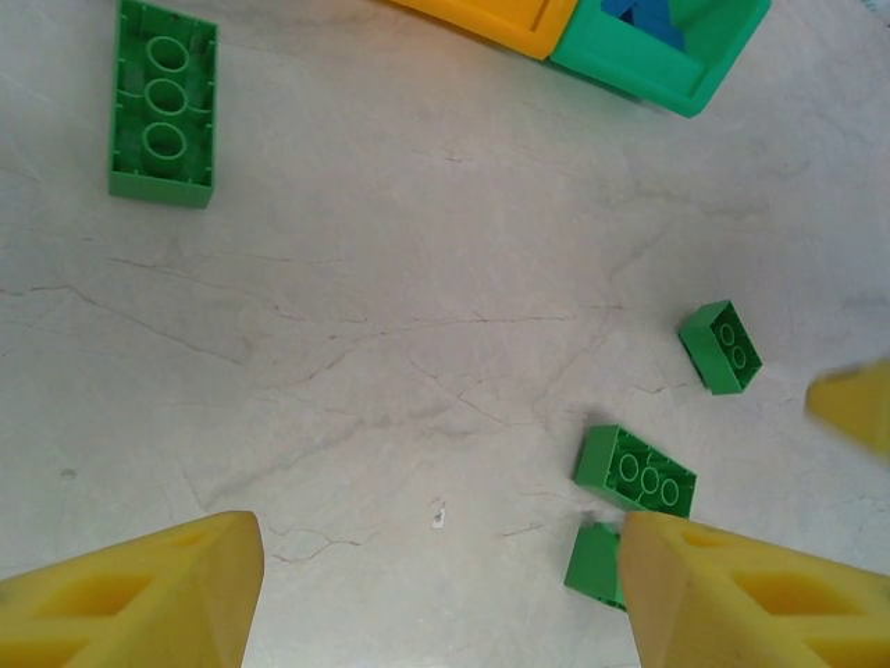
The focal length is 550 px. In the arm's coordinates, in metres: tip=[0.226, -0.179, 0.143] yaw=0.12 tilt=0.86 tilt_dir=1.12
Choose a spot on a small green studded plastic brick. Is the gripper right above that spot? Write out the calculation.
Small green studded plastic brick: pixel (715, 340)
Spot straight below the gripper: (252, 504)
Offset right in the image ≈ 0.247 m
Offset up in the image ≈ 0.084 m
Image right, in the arm's axes = (cos(yaw), sin(yaw)) = (cos(0.12), sin(0.12)) = (0.993, 0.120)
Image up, in the arm's axes = (-sin(yaw), cos(yaw)) = (-0.120, 0.993)
Move = offset right × image right + offset up × image up = 0.247 × (0.993, 0.120) + 0.084 × (-0.120, 0.993) = (0.235, 0.113) m
Target = tip + move = (0.226, -0.179) + (0.235, 0.113) = (0.461, -0.066) m
Distance to move = √(0.235² + 0.113²) = 0.261 m
Lined up (within 0.02 m)? 0.261 ≥ 0.02, so no
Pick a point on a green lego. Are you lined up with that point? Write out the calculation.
Green lego: pixel (164, 70)
Spot straight below the gripper: (252, 504)
Offset right in the image ≈ -0.046 m
Offset up in the image ≈ 0.143 m
Image right, in the arm's axes = (cos(yaw), sin(yaw)) = (cos(0.12), sin(0.12)) = (0.993, 0.120)
Image up, in the arm's axes = (-sin(yaw), cos(yaw)) = (-0.120, 0.993)
Move = offset right × image right + offset up × image up = -0.046 × (0.993, 0.120) + 0.143 × (-0.120, 0.993) = (-0.063, 0.136) m
Target = tip + move = (0.226, -0.179) + (-0.063, 0.136) = (0.163, -0.043) m
Distance to move = √((-0.063)² + 0.136²) = 0.150 m
Lined up (within 0.02 m)? 0.150 ≥ 0.02, so no
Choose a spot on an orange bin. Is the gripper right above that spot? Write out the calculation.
Orange bin: pixel (530, 27)
Spot straight below the gripper: (252, 504)
Offset right in the image ≈ 0.103 m
Offset up in the image ≈ 0.218 m
Image right, in the arm's axes = (cos(yaw), sin(yaw)) = (cos(0.12), sin(0.12)) = (0.993, 0.120)
Image up, in the arm's axes = (-sin(yaw), cos(yaw)) = (-0.120, 0.993)
Move = offset right × image right + offset up × image up = 0.103 × (0.993, 0.120) + 0.218 × (-0.120, 0.993) = (0.076, 0.229) m
Target = tip + move = (0.226, -0.179) + (0.076, 0.229) = (0.302, 0.050) m
Distance to move = √(0.076² + 0.229²) = 0.241 m
Lined up (within 0.02 m)? 0.241 ≥ 0.02, so no
